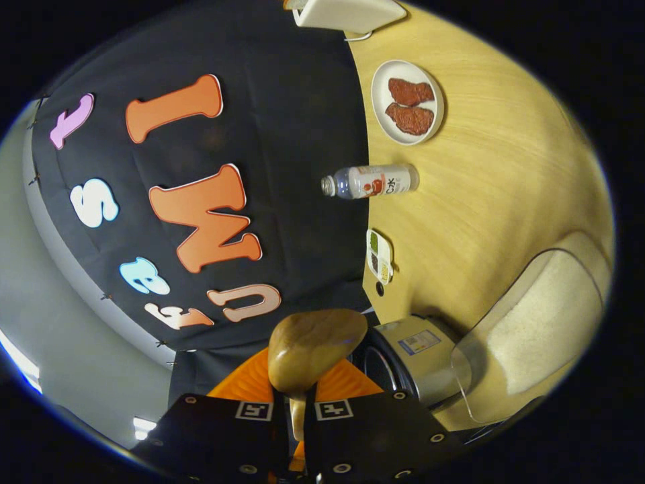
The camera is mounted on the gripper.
Looking at this photo, what's the depth of the bottle at (371,181)?
Options: 76 cm | 36 cm
36 cm
How distant is pixel (357,95) from the plate at (408,100)?
Options: 28 cm | 61 cm
28 cm
The plate at (408,100) is how far from the camera?
Options: 28 cm | 208 cm | 107 cm | 55 cm
28 cm
Estimate the true distance between pixel (314,404) and the bottle at (371,181).
Options: 13 cm | 22 cm | 7 cm | 37 cm
37 cm
I want the one farther from the camera, pixel (343,190) or pixel (314,404).
Options: pixel (314,404) | pixel (343,190)
pixel (343,190)
What distance separates pixel (263,315) from pixel (420,316)?
Options: 77 cm | 36 cm | 53 cm
77 cm
